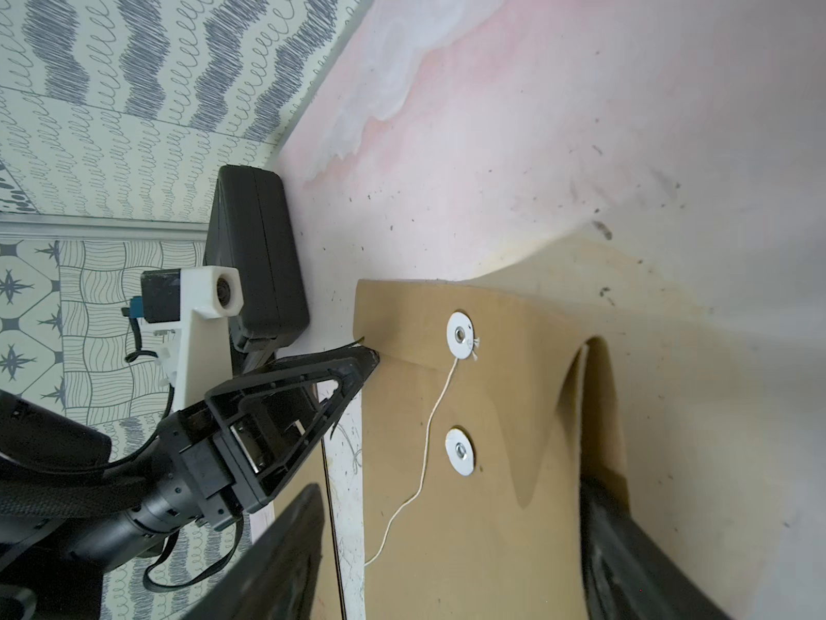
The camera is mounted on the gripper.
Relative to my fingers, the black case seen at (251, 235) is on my left.
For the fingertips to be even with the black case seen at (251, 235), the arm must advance 286 millimeters.
